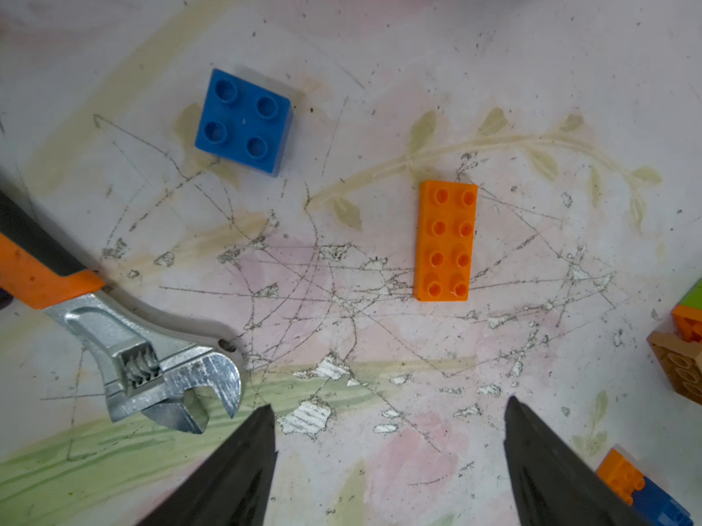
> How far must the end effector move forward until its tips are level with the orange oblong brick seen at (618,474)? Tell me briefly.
It's 6.9 centimeters.
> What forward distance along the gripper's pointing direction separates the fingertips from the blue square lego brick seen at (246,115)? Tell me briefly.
Close to 7.5 centimeters.
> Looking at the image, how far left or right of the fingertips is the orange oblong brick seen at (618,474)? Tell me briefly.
From here, 17.4 centimeters right.
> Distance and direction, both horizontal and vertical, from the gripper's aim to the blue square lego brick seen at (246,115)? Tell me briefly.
Translate 6.1 centimeters left and 8.1 centimeters up.
